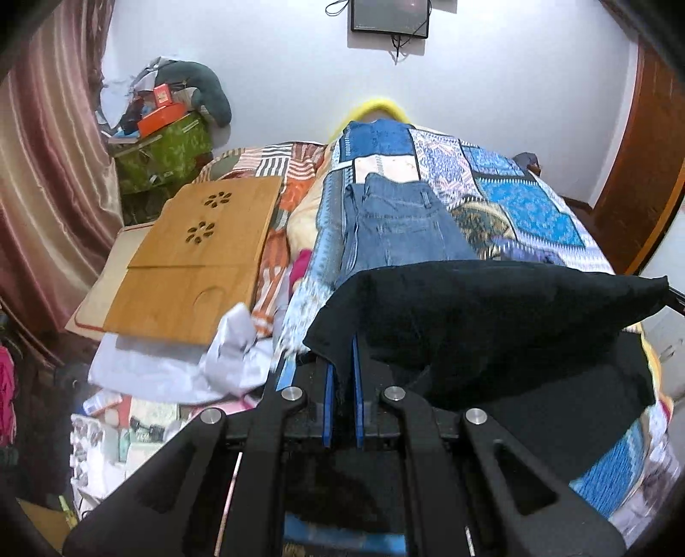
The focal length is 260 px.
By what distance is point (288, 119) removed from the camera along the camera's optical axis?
1332 millimetres

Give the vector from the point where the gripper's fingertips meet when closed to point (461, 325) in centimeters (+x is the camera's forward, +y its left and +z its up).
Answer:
(0.2, -6.5, 0.8)

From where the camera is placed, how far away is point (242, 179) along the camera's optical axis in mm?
696

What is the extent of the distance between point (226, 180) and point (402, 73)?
45.78 inches

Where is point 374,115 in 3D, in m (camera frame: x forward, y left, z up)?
(1.308, -0.180, 0.930)

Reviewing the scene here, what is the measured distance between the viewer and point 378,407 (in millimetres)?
72

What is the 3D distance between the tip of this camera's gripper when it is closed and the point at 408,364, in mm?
42

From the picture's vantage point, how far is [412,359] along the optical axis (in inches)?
5.53

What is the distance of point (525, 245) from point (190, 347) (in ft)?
2.148

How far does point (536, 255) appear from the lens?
1.259ft

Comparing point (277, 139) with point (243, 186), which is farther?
point (277, 139)

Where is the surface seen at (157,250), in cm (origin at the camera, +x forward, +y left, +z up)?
(49.6, 43.1, 6.0)

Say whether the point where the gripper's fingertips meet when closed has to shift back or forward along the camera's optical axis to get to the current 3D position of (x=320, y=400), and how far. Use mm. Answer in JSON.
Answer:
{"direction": "back", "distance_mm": 54}

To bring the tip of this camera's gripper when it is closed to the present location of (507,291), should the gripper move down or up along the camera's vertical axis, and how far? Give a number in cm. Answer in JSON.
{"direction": "up", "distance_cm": 2.6}

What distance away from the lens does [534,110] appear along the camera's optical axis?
1153 mm

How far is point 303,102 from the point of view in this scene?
1.257m

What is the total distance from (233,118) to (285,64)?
456mm

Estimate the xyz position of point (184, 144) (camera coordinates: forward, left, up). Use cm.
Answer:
(104.2, 81.3, 67.3)

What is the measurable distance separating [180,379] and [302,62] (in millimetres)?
1516

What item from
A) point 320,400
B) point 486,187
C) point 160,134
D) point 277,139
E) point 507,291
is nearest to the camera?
point 320,400

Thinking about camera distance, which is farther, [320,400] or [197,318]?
[197,318]

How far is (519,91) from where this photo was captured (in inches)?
42.47

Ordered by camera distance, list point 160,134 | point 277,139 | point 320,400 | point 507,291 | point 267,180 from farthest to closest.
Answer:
point 277,139, point 160,134, point 267,180, point 507,291, point 320,400

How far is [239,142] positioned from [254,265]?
1.333 m

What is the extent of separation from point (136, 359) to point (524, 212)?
94.7cm

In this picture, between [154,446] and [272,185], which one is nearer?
[154,446]

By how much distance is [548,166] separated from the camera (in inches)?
57.69
